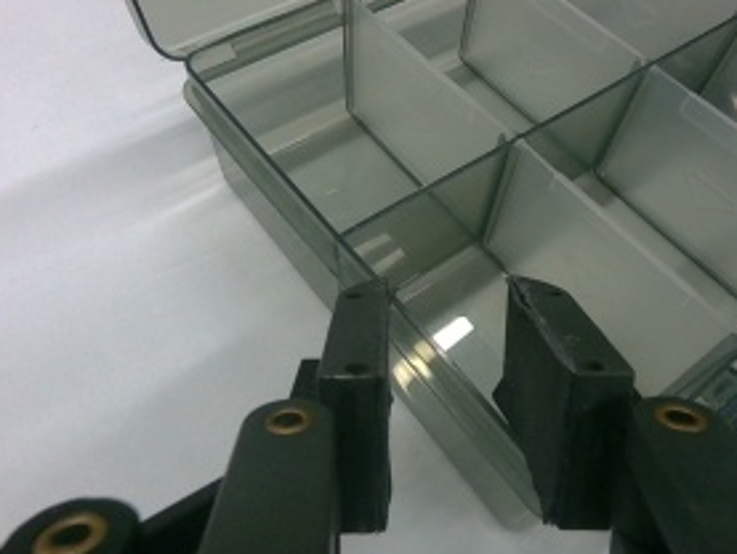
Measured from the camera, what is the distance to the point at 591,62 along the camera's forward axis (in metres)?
0.158

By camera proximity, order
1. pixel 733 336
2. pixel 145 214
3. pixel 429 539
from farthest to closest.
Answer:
pixel 145 214, pixel 429 539, pixel 733 336

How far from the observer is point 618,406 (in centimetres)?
6.7

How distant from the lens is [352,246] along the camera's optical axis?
0.346 ft

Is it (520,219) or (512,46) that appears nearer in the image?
(520,219)

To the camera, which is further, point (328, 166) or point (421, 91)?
point (328, 166)

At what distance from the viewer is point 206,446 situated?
0.131 m

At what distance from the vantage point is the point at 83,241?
0.161 metres

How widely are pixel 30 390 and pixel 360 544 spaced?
0.084m

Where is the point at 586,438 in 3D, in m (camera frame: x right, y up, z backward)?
(0.027, -0.020, -0.069)

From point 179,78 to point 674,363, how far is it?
0.568 ft

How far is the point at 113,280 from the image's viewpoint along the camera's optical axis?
15.4 cm

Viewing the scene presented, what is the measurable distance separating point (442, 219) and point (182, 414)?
0.245 feet

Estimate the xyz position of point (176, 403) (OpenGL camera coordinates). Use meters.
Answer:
(-0.044, -0.030, -0.137)

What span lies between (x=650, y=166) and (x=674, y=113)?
18mm

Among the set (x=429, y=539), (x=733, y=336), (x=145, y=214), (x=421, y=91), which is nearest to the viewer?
(x=733, y=336)

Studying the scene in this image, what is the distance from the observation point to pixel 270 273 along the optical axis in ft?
0.515

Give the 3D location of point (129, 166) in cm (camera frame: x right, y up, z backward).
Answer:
(-7.1, 3.3, -17.6)

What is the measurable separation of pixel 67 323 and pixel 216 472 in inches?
2.18

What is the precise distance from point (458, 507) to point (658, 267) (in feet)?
0.218

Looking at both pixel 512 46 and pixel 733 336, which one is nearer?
pixel 733 336

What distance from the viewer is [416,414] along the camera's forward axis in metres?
0.131

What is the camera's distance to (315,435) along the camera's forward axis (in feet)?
0.202
